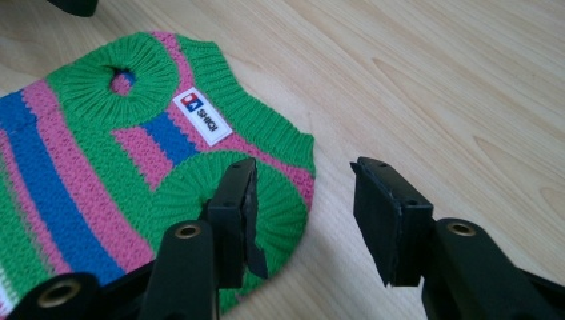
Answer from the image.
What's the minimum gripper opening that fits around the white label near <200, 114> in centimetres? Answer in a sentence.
It measures about 1.5 centimeters.
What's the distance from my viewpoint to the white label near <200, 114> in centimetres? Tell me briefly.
About 15.5 centimeters.
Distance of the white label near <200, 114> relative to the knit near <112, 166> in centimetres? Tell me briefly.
Roughly 5.0 centimeters in a straight line.
